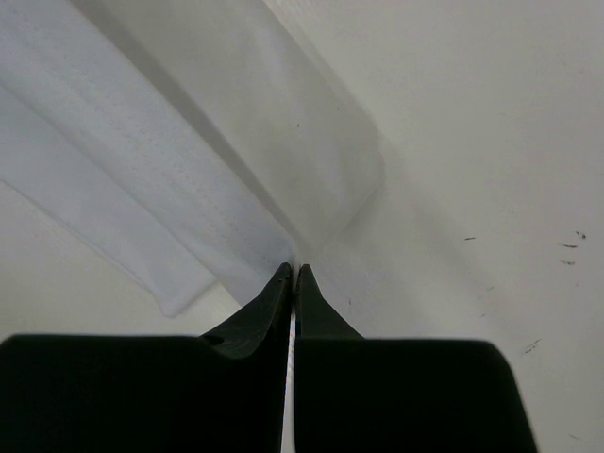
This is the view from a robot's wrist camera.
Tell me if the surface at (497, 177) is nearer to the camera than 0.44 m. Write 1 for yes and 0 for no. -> 1
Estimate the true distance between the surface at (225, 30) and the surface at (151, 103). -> 0.059 m
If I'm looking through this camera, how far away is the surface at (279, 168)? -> 0.236 m
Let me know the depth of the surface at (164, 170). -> 0.226 m
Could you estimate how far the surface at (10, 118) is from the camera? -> 0.210 m
